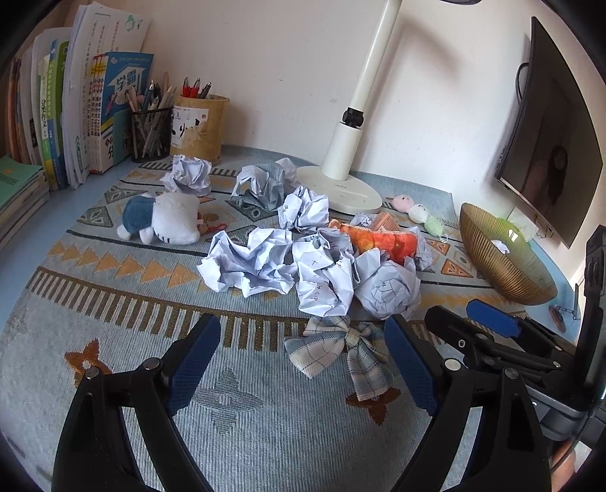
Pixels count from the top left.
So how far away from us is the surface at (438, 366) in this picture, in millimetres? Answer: That's 66 mm.
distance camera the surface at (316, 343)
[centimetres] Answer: 14.4 cm or so.
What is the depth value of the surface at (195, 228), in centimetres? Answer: Somewhere near 19.5 cm.
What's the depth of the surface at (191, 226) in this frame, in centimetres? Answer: It's roughly 19.1 cm from the lens.
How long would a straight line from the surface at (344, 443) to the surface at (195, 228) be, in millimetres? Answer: Approximately 204 mm.
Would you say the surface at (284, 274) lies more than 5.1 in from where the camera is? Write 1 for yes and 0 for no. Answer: 1
